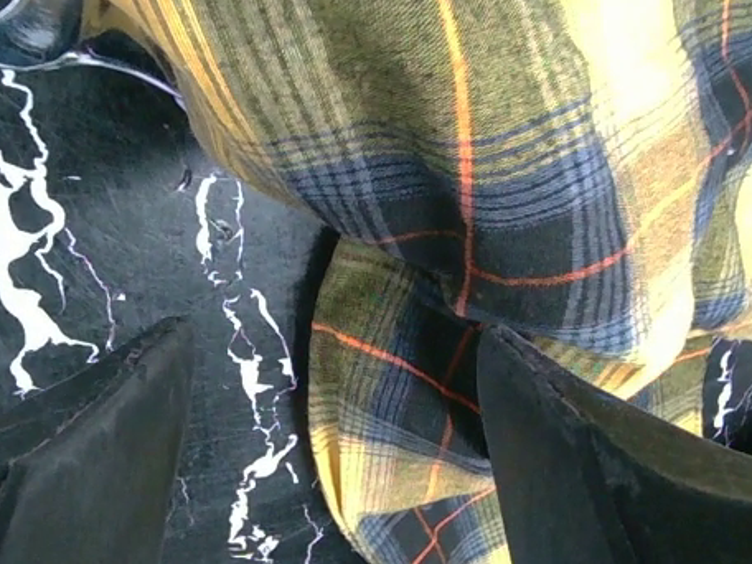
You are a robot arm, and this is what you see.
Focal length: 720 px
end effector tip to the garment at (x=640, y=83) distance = 8.5 cm
